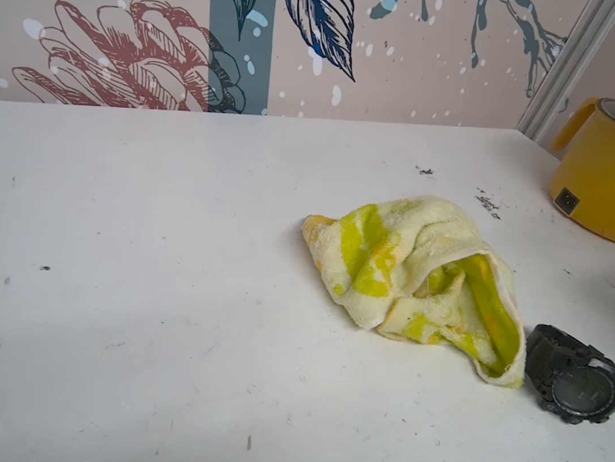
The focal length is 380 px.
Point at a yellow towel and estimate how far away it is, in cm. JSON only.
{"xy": [411, 271], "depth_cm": 31.5}
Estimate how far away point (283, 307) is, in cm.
31.0
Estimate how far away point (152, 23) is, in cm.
45.6
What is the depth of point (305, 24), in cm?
52.5
